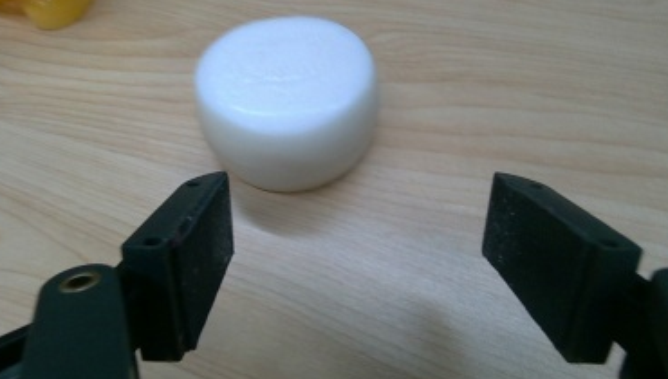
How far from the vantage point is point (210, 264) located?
0.081 metres

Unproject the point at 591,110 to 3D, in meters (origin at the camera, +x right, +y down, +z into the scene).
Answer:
(0.112, -0.034, 0.171)

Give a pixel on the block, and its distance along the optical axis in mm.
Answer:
[287, 98], 125 mm

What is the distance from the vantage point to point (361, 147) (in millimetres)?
141

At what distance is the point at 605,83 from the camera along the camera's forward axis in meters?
0.180

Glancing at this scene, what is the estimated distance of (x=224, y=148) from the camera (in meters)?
0.130

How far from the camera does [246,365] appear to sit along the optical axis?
0.379 feet

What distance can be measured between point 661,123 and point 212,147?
0.605 feet

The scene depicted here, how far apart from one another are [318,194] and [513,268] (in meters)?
0.078

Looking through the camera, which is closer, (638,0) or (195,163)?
(195,163)

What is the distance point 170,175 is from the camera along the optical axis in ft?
0.499

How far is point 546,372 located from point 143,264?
113mm

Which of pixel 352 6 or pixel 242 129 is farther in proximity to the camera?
pixel 352 6

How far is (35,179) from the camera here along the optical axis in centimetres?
15.2

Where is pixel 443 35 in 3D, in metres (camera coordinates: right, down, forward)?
(0.056, -0.079, 0.200)

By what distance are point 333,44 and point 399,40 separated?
2.85 inches

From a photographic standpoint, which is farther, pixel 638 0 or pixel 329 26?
pixel 638 0

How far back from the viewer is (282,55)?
13.5 cm
